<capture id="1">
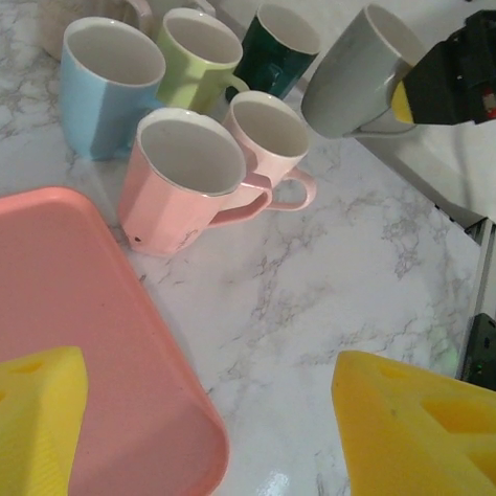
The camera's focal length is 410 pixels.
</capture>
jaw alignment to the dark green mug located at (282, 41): 7.4cm to the right and 4.5cm up
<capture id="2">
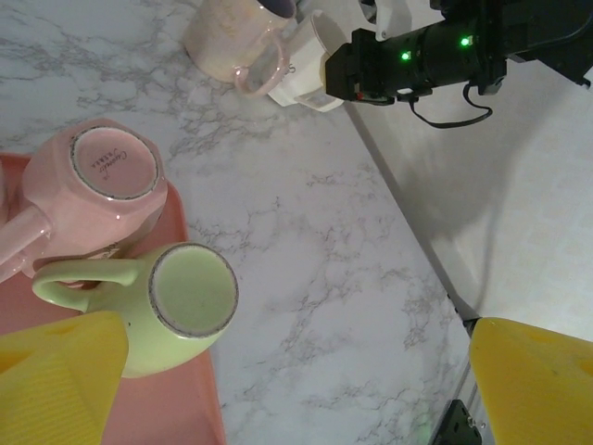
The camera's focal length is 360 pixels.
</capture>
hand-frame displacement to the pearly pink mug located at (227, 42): 8.3cm to the left, 4.8cm up and 37.6cm forward
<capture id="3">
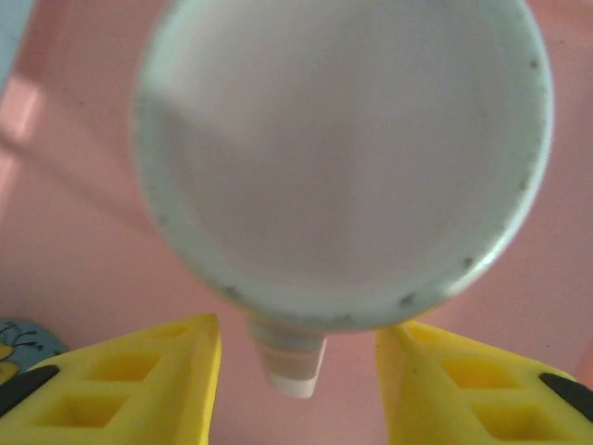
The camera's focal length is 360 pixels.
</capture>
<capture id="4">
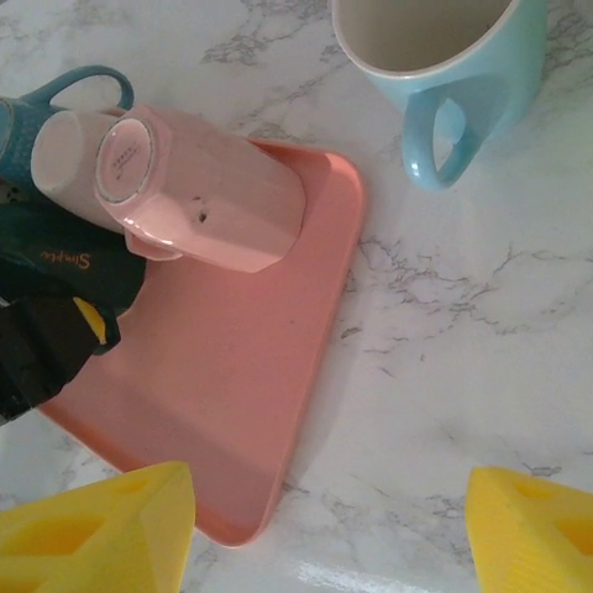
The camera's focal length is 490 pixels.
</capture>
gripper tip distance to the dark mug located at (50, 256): 31.8cm
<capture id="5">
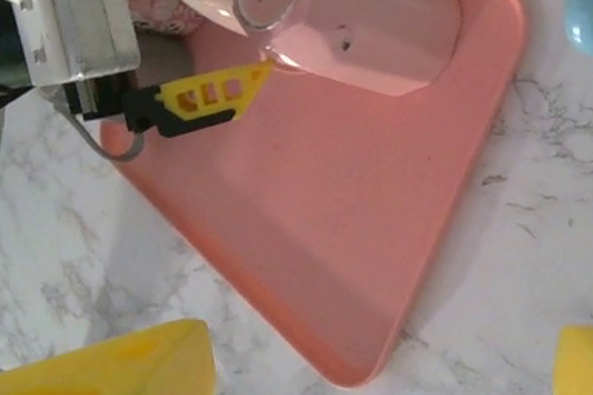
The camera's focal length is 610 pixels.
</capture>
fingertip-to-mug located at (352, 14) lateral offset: 1.7cm to the left
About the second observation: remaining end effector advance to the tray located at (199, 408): 10.6cm
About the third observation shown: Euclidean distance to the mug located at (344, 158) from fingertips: 6.2cm
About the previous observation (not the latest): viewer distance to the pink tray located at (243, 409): 33.6cm
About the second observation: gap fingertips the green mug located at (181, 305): 12.7cm
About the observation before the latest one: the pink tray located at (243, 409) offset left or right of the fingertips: 6.1cm to the left
